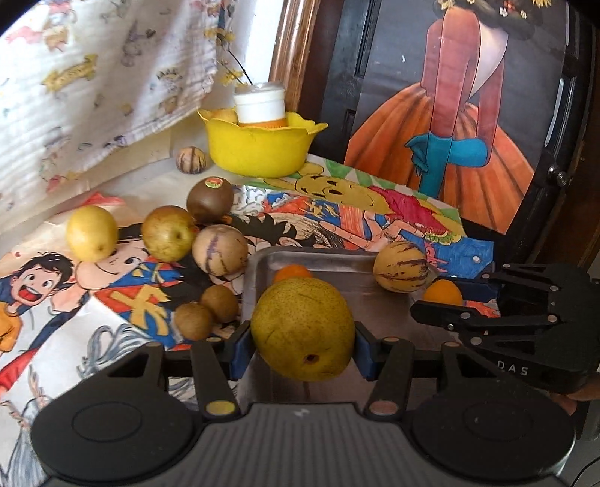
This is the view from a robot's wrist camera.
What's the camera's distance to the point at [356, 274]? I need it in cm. I'd estimate 27.8 cm.
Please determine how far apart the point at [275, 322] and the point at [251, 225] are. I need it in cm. About 22.7 cm, straight-line.
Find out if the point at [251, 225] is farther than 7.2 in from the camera yes
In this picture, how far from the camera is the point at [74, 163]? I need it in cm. I'd say 21.8 cm.
